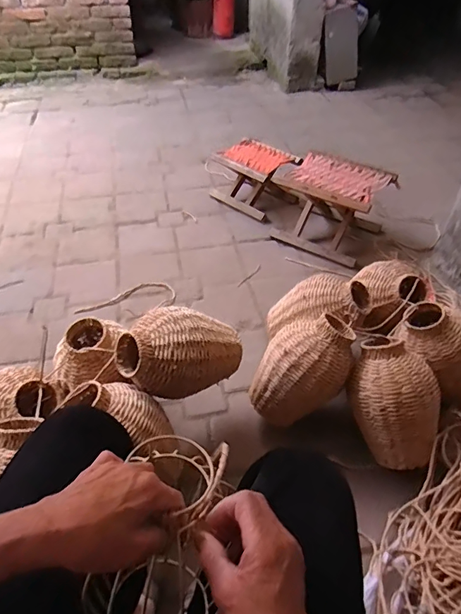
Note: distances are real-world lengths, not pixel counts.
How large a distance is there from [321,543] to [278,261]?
1.123 meters

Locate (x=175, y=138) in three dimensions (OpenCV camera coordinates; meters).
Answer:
(-0.272, -0.841, 2.185)

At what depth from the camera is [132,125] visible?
2293 millimetres

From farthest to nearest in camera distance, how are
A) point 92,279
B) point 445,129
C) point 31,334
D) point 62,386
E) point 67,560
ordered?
point 445,129, point 92,279, point 31,334, point 62,386, point 67,560

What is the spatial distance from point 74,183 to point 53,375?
50.09 inches

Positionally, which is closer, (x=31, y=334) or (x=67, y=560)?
(x=67, y=560)

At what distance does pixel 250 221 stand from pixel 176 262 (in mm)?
363

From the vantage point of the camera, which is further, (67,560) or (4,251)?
(4,251)

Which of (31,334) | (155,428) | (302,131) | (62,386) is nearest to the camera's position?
(155,428)

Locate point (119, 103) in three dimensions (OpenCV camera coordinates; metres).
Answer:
(-0.662, -1.213, 2.616)

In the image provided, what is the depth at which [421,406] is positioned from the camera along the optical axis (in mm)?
849

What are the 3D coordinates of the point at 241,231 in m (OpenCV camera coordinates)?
(0.041, -0.282, 1.631)

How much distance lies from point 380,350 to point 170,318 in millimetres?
431

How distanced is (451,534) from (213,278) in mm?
933

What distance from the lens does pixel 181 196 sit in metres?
1.806

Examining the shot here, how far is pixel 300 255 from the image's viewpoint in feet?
4.934

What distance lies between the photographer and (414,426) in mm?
861

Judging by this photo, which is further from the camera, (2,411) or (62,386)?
(62,386)

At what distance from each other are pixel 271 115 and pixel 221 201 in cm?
106.1

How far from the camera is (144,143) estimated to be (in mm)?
2122

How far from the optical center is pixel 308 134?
2.385 metres

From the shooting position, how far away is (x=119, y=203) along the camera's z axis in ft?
5.791

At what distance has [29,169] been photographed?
6.411 feet
